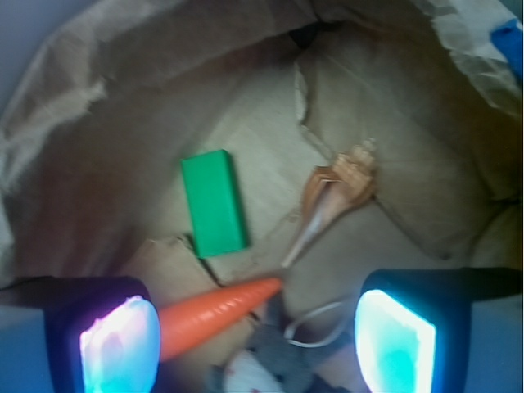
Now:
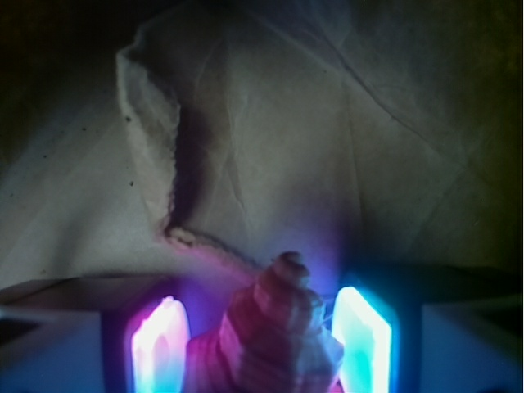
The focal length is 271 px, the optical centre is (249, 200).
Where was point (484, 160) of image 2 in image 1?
[419, 115]
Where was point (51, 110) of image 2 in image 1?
[244, 89]
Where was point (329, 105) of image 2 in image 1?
[356, 92]
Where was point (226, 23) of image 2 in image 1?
[317, 58]
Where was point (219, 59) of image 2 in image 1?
[314, 72]
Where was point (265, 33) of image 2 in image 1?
[333, 63]
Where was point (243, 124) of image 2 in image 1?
[322, 98]
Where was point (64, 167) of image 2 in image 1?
[249, 112]
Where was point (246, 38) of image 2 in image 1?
[325, 64]
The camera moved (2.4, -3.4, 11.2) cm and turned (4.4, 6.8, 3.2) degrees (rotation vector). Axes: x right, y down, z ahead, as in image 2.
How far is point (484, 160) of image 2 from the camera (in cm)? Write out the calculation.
In image 1: (419, 115)
Lens distortion: too large to triangulate
Depth by eye: about 6.2 cm
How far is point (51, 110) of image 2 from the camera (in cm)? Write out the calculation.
In image 1: (244, 89)
Lens distortion: too large to triangulate
Depth by eye: about 6.6 cm
